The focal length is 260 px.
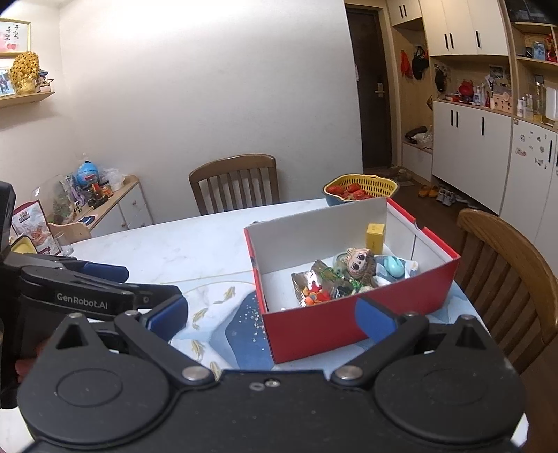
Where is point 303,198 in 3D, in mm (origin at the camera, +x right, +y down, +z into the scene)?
(178, -236, 1513)

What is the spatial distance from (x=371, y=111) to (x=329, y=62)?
1.91 metres

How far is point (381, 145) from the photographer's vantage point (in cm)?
291.9

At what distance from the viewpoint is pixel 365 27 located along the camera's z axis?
215.8cm

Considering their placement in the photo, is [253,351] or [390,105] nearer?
[253,351]

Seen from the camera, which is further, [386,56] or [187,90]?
[386,56]

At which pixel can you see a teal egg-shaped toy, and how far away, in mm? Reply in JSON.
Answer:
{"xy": [394, 266], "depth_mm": 361}

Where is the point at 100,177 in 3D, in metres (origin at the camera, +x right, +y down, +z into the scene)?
(-0.968, -0.342, 1.201)

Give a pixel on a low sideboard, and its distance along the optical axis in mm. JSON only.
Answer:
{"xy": [105, 206], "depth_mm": 1020}

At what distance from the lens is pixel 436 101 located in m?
1.90

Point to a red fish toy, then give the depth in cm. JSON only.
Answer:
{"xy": [316, 295], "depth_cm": 37.5}

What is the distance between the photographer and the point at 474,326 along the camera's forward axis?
0.224ft

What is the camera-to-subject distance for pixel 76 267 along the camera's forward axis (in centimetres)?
19.4

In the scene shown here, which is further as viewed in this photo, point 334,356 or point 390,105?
point 390,105

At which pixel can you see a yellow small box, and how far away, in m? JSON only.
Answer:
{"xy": [375, 237], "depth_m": 0.439}

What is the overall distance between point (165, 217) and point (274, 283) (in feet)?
3.96

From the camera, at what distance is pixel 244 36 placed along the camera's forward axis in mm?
1023

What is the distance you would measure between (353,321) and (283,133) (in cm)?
120.6

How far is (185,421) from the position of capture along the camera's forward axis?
0.131 feet

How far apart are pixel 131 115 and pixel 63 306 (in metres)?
1.40

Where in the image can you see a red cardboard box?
(352, 324)

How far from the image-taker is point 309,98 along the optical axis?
122.8cm
